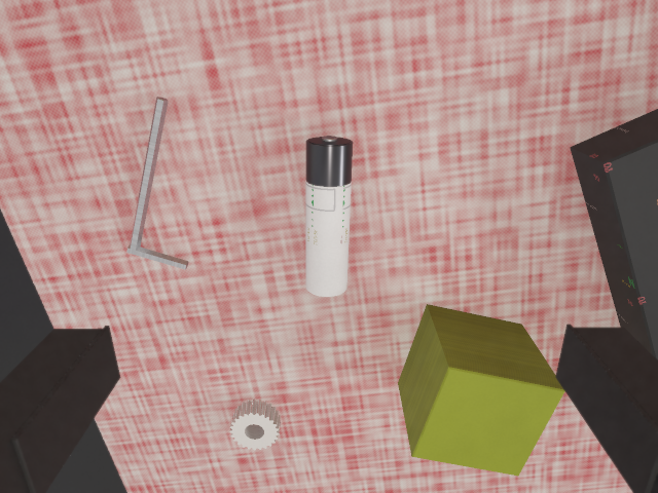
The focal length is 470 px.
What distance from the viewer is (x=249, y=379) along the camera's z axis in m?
0.243

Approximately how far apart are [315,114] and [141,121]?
0.231ft

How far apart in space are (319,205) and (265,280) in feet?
0.173

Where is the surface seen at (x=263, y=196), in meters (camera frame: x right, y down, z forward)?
(-0.028, -0.021, 0.204)

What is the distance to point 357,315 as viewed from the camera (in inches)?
8.96

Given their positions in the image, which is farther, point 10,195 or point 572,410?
point 572,410

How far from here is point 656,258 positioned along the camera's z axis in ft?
0.603

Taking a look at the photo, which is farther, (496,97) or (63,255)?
(63,255)

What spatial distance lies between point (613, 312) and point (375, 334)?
11.3cm

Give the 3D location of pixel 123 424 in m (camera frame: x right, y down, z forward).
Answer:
(-0.111, 0.096, 0.256)

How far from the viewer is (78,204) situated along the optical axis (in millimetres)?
206

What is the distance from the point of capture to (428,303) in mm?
225

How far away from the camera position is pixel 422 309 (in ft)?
0.742

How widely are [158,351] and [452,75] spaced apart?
18.6cm

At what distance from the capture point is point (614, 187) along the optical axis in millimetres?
173

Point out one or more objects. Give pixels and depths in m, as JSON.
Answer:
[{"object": "battery", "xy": [328, 214], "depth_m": 0.188}, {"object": "hex key", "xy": [147, 191], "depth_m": 0.200}, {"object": "cube", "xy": [475, 391], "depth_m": 0.185}, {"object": "gear", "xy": [254, 432], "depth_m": 0.251}]

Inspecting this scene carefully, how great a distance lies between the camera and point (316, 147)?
178 mm

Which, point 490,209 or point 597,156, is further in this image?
point 490,209
